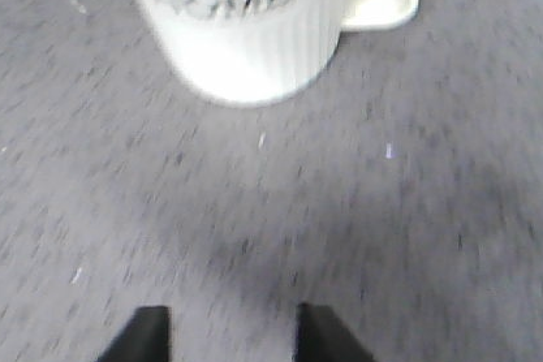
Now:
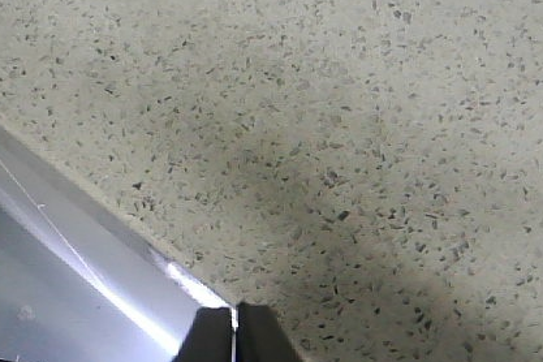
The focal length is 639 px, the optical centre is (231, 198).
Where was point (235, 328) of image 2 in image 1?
on the gripper
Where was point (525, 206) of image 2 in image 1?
out of view
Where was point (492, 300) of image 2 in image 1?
out of view
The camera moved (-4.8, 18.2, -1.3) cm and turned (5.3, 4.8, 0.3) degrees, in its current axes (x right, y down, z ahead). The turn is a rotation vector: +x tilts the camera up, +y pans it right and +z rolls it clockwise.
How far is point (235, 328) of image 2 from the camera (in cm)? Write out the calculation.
Match in image 1: it moves with the camera, so can't triangulate
Depth ≈ 10.4 cm
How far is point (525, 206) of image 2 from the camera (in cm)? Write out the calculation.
Match in image 1: out of view, so can't triangulate
Depth ≈ 19.9 cm
